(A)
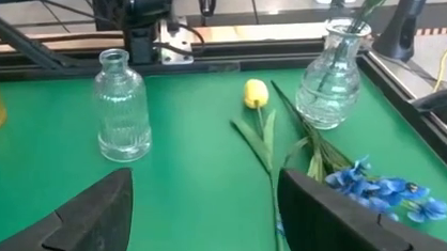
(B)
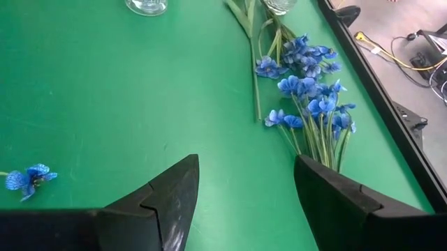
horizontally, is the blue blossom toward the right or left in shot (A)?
right
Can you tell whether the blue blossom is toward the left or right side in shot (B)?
left
